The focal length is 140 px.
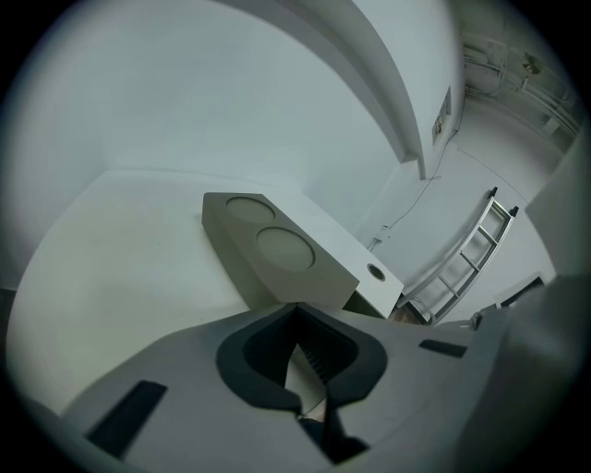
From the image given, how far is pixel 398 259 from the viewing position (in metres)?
1.74

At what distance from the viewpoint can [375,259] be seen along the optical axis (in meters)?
0.45

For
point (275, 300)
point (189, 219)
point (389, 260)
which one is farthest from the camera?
point (389, 260)

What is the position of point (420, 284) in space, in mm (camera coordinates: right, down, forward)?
(1531, 590, 1342)

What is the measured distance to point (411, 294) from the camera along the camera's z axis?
1.35m

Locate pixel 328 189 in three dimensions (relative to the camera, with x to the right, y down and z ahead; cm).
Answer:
(19.2, -28.8, 82.1)

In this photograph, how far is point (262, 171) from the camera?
537mm

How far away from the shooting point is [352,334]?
5.9 cm

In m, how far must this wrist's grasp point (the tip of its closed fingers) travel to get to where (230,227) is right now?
0.13

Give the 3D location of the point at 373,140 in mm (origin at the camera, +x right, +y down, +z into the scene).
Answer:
(484, -607, 715)

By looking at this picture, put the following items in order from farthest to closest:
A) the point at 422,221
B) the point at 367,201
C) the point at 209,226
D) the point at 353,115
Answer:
the point at 422,221 > the point at 367,201 > the point at 353,115 > the point at 209,226

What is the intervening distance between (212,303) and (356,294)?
7.58 inches

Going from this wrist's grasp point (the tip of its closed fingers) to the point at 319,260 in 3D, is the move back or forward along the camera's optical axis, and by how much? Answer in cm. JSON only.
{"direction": "forward", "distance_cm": 7.4}

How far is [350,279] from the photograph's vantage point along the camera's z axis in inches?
7.05

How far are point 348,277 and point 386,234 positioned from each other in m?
1.94

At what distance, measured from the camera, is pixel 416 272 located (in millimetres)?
1558

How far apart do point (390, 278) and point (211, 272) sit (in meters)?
0.48

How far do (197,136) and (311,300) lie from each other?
0.54 m

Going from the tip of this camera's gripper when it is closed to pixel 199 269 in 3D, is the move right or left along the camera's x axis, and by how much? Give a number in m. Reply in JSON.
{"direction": "left", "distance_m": 0.150}

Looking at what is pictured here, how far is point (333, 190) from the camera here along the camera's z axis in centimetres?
85.2

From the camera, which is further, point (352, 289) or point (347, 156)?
point (347, 156)

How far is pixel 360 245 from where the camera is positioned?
0.49 m

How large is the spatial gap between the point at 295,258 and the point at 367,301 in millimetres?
118

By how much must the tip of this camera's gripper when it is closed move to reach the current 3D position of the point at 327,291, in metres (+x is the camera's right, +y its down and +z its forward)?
(0.027, 0.010, 0.041)

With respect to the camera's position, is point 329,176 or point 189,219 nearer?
point 189,219

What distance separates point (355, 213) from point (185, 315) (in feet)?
4.35
